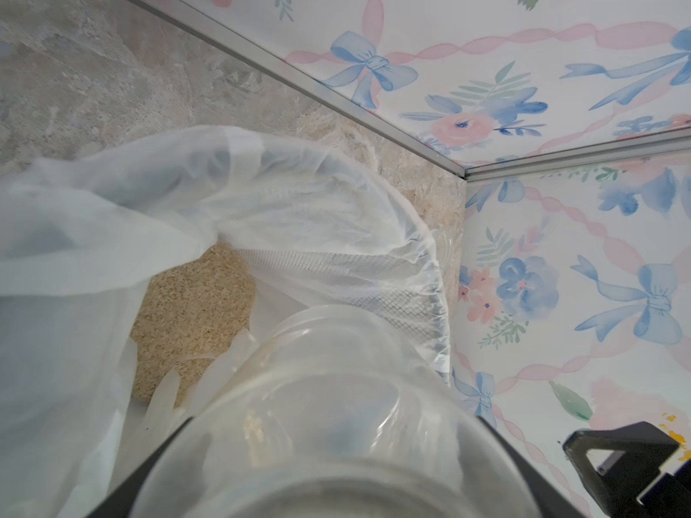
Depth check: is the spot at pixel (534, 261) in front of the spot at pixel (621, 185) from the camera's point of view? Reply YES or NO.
NO.

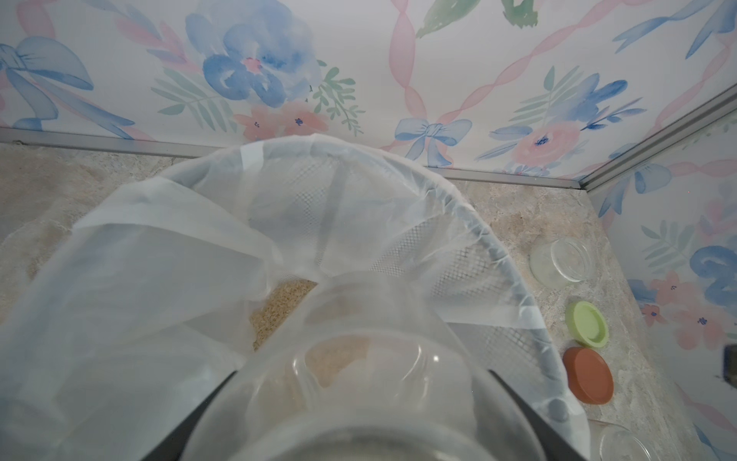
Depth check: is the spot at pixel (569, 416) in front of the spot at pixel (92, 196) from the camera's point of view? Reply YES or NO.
YES.

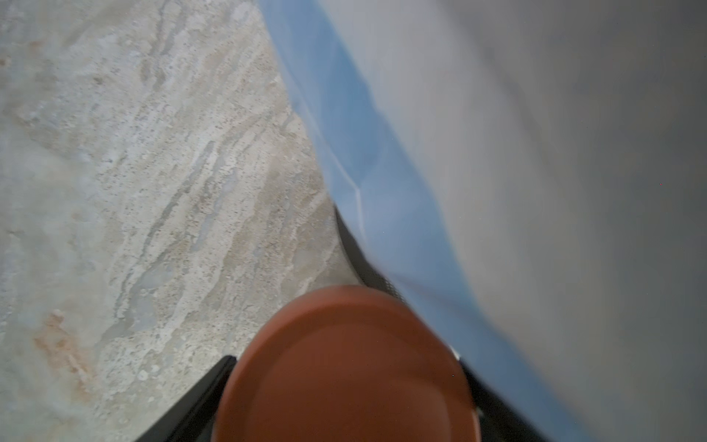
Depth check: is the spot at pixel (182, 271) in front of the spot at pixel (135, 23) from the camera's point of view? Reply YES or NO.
YES.

